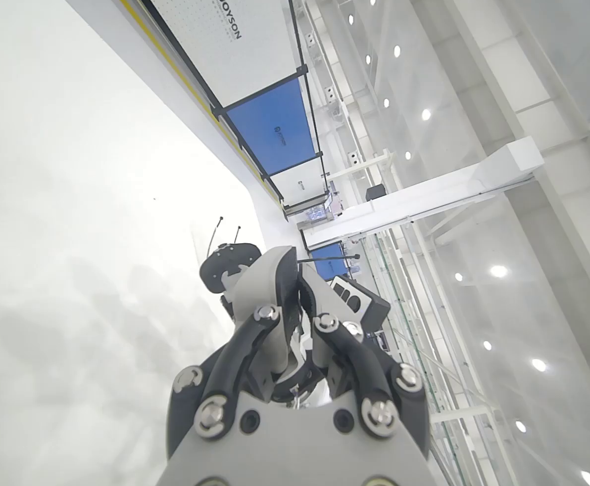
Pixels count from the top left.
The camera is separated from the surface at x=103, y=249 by 0.22m.
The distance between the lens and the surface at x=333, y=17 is 5.46m.
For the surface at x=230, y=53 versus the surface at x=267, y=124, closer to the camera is the surface at x=230, y=53.
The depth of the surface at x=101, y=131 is 0.26m.
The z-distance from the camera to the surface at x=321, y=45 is 5.40m.
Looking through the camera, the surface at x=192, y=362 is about 0.27m away.
